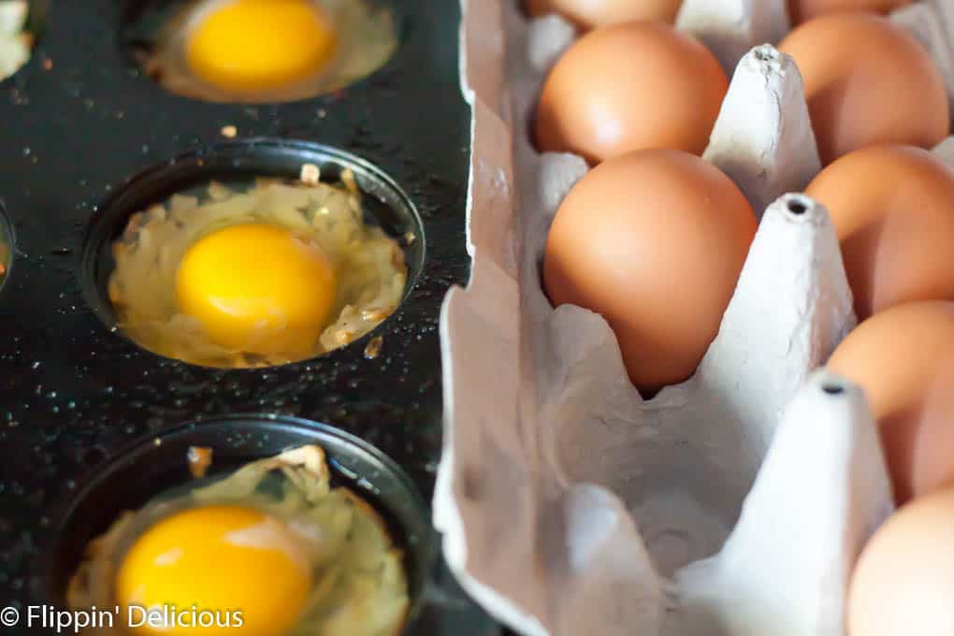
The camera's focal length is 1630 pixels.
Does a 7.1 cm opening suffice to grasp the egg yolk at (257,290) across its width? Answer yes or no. yes
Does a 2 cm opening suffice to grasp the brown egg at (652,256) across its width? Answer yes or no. no
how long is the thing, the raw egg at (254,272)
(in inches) It's about 2.7 in long.
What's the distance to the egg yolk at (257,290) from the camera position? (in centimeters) 36.5 cm.
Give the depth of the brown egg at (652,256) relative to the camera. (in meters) About 0.330 m from the camera.
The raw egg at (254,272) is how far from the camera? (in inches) Around 14.4 in.
